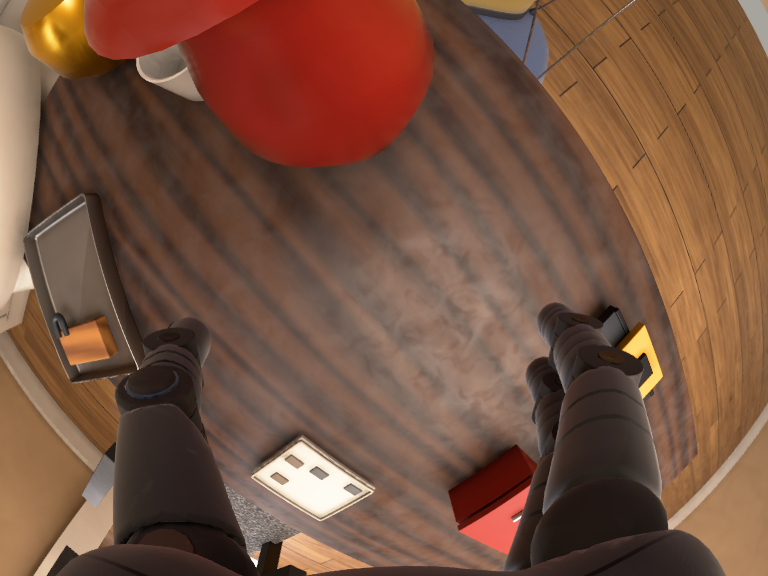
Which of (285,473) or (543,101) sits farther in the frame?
(285,473)

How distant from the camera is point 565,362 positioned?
0.330 feet

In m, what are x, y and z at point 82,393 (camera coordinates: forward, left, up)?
(1.240, 1.701, -0.595)

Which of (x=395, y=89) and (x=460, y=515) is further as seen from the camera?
(x=460, y=515)

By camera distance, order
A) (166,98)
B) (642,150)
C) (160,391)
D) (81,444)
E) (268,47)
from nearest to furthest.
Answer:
(160,391)
(268,47)
(166,98)
(642,150)
(81,444)

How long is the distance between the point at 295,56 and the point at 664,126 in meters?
1.776

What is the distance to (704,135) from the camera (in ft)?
3.391

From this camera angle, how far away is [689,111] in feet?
3.290

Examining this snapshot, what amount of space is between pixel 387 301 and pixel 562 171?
27.3 centimetres

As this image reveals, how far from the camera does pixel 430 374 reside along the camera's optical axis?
0.411 meters

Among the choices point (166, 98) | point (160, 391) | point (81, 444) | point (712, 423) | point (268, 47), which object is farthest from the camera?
point (712, 423)

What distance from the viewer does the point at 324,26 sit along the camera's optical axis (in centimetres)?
11.0

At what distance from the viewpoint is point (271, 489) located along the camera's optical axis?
1.422ft

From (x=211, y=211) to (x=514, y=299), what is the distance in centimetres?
38.5

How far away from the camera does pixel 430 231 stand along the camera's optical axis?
36.6cm

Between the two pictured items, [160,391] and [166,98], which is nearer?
[160,391]

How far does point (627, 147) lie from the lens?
105.8cm

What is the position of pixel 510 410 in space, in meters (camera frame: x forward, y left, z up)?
(0.434, -0.184, -0.179)

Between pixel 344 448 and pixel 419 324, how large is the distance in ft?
0.715

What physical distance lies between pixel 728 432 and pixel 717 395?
0.945m

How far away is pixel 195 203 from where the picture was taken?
0.343 metres

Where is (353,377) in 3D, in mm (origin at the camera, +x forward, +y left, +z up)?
(407, 39, -114)

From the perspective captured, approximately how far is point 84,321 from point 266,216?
358 millimetres
